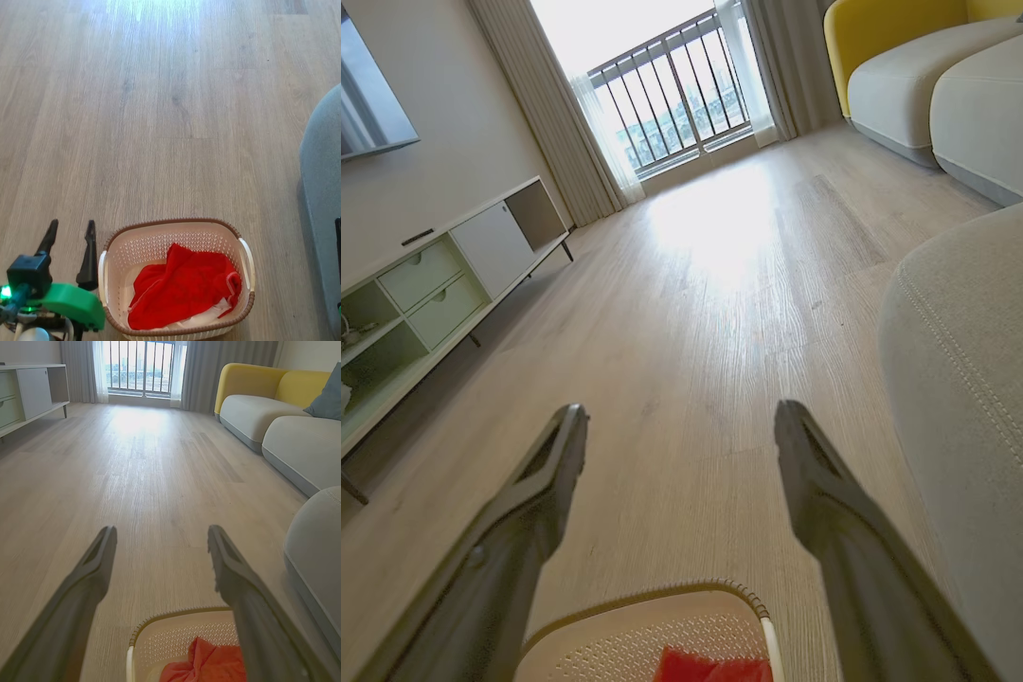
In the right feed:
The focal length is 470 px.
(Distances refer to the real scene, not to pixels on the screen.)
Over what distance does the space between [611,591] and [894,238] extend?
112.1 cm

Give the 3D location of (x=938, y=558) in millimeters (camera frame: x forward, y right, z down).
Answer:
(543, 298, 254)

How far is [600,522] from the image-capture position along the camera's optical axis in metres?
0.830

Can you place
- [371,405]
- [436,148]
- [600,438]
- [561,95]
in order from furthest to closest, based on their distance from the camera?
[561,95] → [436,148] → [371,405] → [600,438]

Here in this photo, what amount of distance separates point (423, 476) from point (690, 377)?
787 mm

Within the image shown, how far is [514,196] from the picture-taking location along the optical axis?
87.73 inches

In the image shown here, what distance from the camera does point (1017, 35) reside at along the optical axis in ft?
4.250

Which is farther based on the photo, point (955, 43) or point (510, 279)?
point (510, 279)

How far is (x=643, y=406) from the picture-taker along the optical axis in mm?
1089

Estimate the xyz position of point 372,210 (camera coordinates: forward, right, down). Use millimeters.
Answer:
(1867, -1263, -532)

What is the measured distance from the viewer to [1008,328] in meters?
0.316

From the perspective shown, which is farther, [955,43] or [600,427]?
[955,43]

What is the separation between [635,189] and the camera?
3.492 metres

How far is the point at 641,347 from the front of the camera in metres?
1.368

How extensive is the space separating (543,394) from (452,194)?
153.5 cm

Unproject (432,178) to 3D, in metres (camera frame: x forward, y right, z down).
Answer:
(2.228, -1.210, -0.788)

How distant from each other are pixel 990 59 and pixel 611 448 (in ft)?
4.217

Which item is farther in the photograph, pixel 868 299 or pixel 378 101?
pixel 378 101

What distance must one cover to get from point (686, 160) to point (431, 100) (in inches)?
66.61

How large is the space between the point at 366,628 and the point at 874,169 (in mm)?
2093

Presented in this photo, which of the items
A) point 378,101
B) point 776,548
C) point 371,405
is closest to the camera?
point 776,548

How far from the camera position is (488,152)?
272.3 centimetres

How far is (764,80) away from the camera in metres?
3.072
